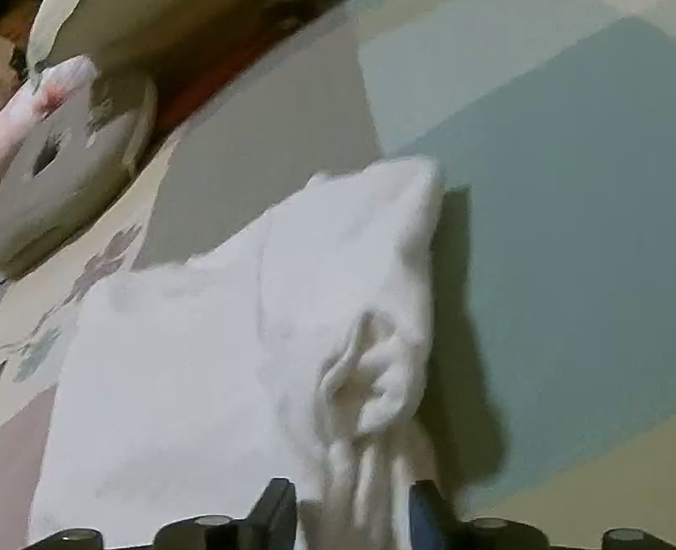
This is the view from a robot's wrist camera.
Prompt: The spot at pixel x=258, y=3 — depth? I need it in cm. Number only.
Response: 84.0

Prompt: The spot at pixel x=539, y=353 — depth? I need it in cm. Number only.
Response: 19.6

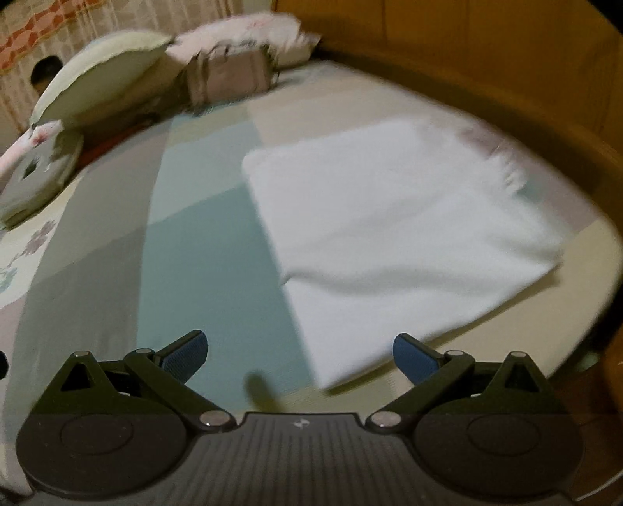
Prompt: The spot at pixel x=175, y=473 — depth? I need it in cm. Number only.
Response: 4.0

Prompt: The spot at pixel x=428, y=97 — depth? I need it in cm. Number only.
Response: 37.0

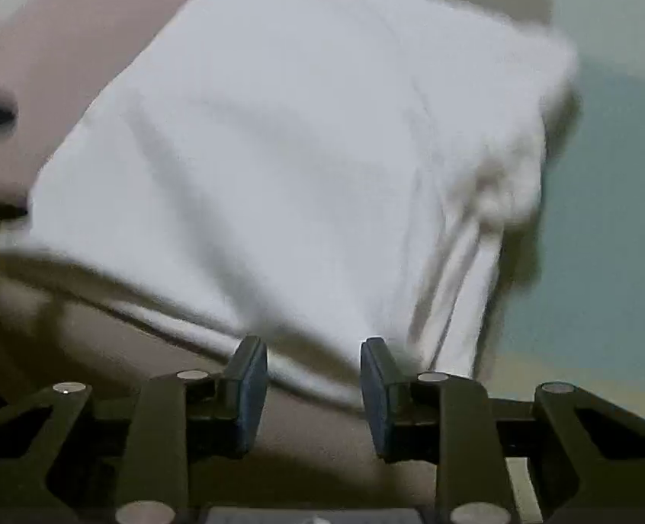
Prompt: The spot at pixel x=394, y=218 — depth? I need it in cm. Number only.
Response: 22.4

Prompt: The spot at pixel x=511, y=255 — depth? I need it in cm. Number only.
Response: 23.5

